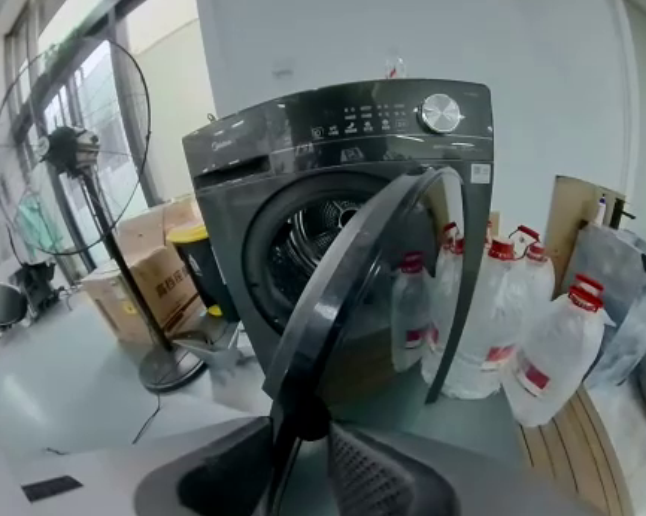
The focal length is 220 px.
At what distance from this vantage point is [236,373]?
889 millimetres

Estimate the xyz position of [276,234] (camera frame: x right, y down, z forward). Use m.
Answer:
(-0.102, -0.053, 0.500)

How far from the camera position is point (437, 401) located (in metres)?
0.650

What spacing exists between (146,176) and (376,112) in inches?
81.35

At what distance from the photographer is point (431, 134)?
35.5 cm

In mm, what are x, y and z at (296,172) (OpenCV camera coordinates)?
(-47, -160, 415)

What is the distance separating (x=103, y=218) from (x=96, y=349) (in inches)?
47.35

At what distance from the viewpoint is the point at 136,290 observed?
0.801 meters

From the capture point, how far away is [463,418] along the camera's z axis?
0.582 m

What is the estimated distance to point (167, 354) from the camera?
0.951 m

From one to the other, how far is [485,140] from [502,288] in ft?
1.207

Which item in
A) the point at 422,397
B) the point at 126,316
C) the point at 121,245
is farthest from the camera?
the point at 121,245

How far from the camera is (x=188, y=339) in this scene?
107.9 centimetres

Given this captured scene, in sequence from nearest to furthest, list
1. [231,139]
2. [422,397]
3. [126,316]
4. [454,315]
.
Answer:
[231,139]
[454,315]
[422,397]
[126,316]

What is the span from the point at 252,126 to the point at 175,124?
63.07 inches

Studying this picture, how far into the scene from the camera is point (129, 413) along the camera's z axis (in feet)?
2.175

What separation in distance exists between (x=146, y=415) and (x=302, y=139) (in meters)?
1.194

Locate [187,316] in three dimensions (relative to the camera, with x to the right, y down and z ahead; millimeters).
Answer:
(-931, 378, 1343)

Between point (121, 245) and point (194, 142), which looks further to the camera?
point (121, 245)

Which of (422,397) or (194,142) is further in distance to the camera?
(422,397)

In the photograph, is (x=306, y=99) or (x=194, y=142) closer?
(x=306, y=99)

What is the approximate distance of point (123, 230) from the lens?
4.095ft

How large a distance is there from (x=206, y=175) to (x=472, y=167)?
0.515 m
